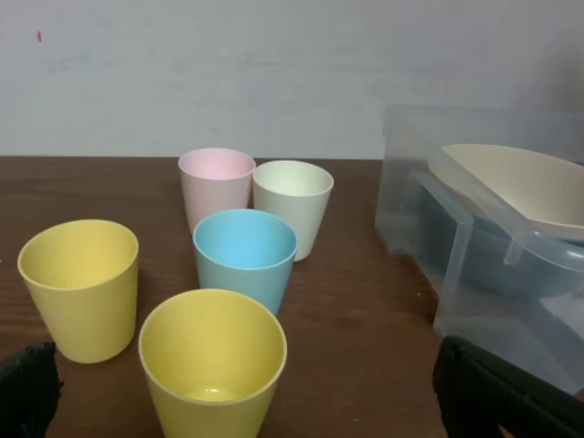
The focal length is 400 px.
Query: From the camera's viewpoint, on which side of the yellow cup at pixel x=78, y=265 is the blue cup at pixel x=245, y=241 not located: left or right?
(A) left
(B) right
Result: A
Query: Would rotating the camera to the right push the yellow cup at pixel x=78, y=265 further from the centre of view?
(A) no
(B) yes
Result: B
